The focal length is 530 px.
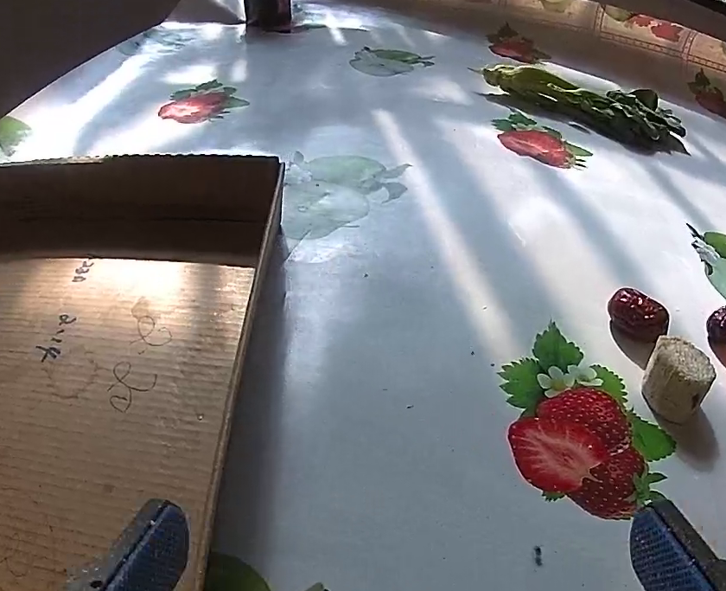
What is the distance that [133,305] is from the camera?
8.99 inches

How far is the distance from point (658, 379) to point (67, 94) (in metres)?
0.480

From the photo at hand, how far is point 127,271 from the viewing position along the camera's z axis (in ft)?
0.802

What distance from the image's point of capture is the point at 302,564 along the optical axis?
0.502ft

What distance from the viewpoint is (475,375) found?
0.696 feet

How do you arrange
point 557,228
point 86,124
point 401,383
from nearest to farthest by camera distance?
point 401,383 < point 557,228 < point 86,124

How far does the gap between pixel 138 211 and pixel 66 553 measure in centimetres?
18.4

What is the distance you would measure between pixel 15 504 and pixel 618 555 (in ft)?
0.720

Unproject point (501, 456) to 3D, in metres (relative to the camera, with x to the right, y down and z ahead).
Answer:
(0.051, 0.059, 0.185)

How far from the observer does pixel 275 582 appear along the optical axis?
5.82 inches

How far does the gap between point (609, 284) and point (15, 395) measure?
0.291 m

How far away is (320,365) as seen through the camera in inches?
8.40

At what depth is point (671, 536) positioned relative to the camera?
8.2cm

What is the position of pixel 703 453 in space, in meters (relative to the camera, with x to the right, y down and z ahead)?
(0.145, 0.065, 0.185)

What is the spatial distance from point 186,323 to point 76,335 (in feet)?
0.173

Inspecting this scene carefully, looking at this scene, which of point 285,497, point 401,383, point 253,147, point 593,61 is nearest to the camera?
point 285,497

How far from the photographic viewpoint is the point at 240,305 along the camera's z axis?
0.768 ft

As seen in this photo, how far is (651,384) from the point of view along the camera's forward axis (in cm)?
20.2

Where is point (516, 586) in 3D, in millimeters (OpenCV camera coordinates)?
(49, 93, 148)

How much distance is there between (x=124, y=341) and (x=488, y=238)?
191 millimetres

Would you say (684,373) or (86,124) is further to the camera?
(86,124)

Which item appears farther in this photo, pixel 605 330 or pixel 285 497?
pixel 605 330

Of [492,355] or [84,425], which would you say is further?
[492,355]
